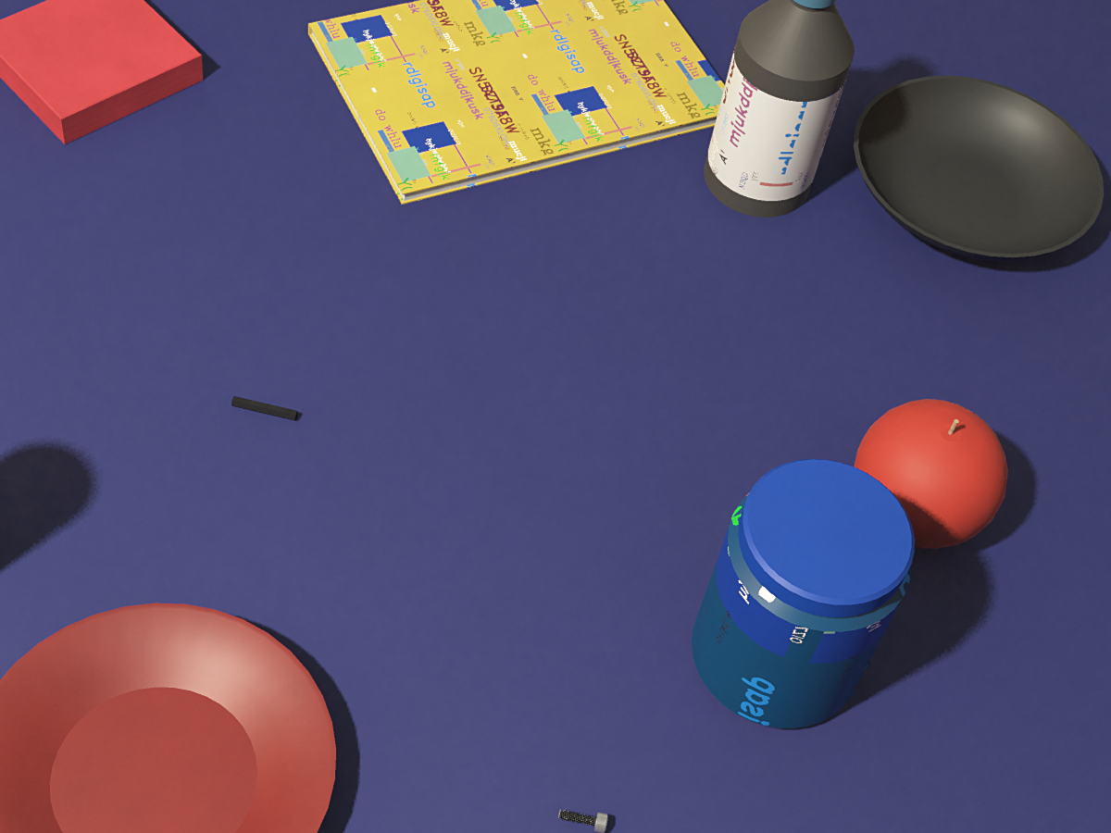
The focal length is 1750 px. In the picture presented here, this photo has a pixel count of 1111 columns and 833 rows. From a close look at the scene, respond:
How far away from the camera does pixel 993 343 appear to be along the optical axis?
1.062 meters

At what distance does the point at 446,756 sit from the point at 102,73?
1.620 ft

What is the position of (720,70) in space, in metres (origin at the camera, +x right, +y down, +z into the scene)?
(0.111, -0.233, 1.183)

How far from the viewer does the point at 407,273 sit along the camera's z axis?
1040 millimetres

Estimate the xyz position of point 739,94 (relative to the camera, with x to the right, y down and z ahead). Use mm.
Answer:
(109, -192, 1044)

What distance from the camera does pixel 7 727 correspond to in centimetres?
82.0

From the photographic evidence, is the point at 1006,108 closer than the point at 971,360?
No

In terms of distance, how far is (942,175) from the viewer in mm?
1140

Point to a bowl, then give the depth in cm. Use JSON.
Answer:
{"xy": [978, 167], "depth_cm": 114.8}

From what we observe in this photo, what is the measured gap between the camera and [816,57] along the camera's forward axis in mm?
1010

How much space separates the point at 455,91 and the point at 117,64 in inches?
8.31

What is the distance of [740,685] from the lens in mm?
862

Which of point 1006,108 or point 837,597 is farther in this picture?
point 1006,108

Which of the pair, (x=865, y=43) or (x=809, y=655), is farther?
(x=865, y=43)

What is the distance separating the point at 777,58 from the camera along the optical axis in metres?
1.011

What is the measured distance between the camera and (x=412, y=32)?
1.155 meters

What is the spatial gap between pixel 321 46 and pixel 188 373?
0.898 ft

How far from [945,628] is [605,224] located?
328 millimetres
